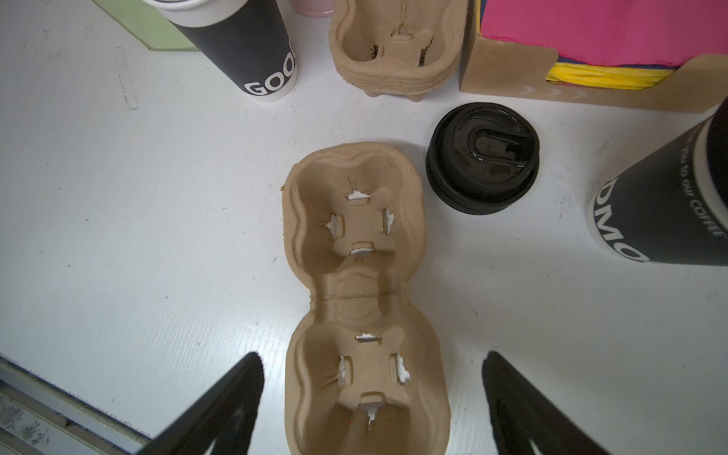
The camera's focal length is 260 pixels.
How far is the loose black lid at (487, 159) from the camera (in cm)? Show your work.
Physical size ≈ 8.5 cm
Edge pixels: (427, 152), (538, 165)
Apparent size = √((538 - 427)² + (165 - 152)²) = 112 px
Depth = focal length · physical size / apparent size = 260 · 8.5 / 112 = 19.7 cm
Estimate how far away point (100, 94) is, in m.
0.30
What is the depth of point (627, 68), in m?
0.19
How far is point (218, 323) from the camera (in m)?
0.23
